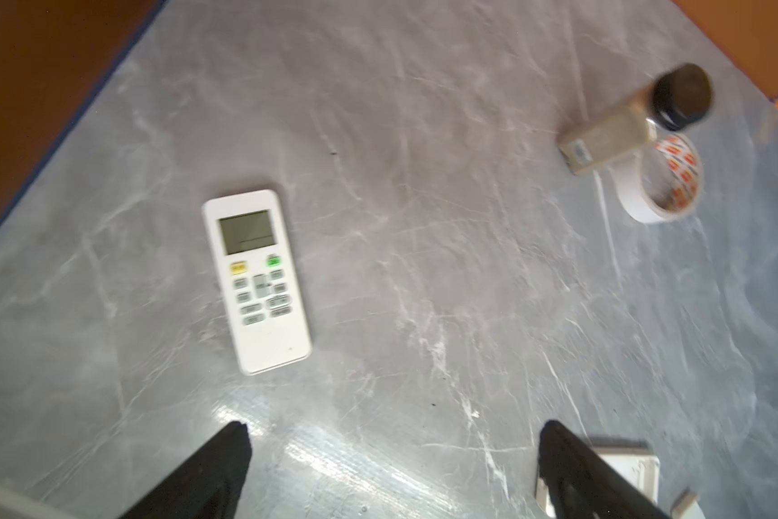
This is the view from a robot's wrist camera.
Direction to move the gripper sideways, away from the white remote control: right.
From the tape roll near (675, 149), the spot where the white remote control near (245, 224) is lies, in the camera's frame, 43.1 cm to the left, 9.1 cm down and 9.9 cm back.
